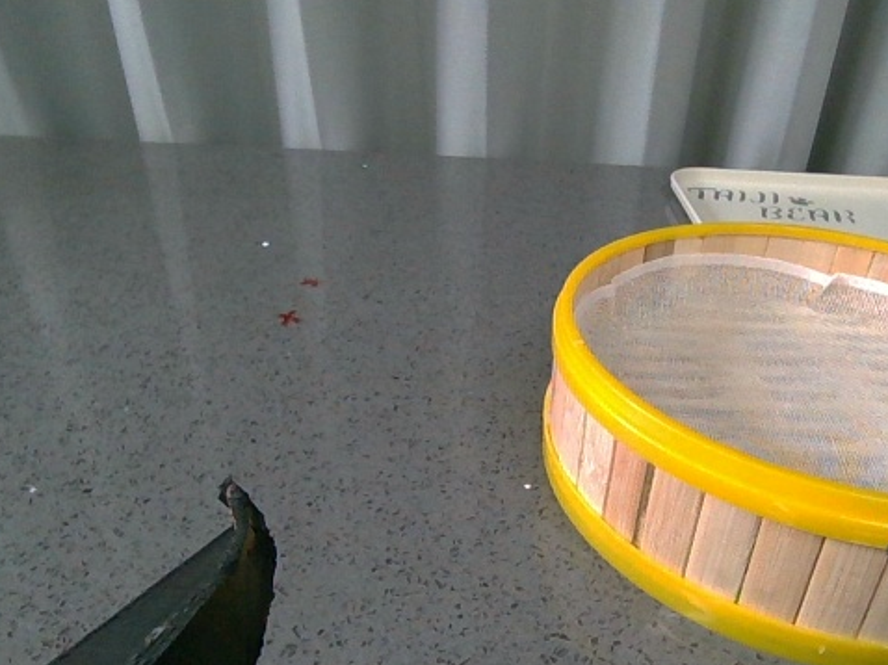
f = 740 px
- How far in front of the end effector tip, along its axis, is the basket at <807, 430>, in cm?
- 16.4 cm
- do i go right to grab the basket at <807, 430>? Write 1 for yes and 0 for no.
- 1
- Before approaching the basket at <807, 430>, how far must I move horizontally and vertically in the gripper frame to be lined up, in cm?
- 10.8 cm to the right and 9.1 cm down
